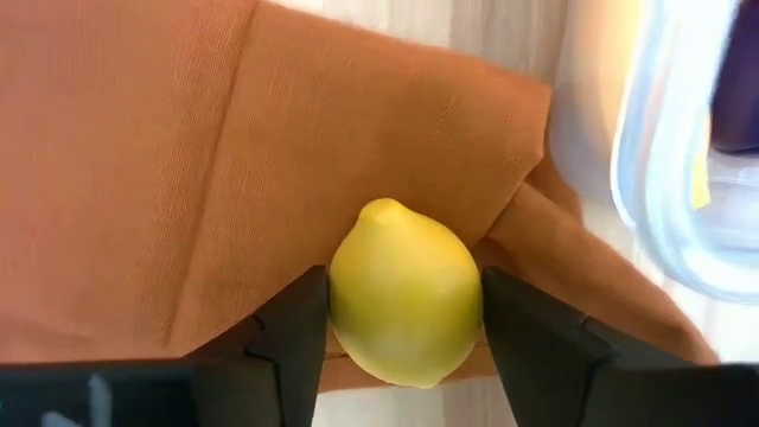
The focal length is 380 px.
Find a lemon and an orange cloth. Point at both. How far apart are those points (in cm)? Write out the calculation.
Lemon: pixel (404, 305), depth ≈ 9.2 cm
Orange cloth: pixel (178, 178), depth ≈ 10.8 cm
Offset in the image plane ≈ 7.0 cm
Depth offset = 10.8 - 9.2 = 1.6 cm
Total distance = √(offset in the image plane² + depth offset²) = √(7.0² + 1.6²) = 7.2 cm
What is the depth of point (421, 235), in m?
0.10
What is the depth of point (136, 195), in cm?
10.7
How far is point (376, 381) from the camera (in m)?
0.14
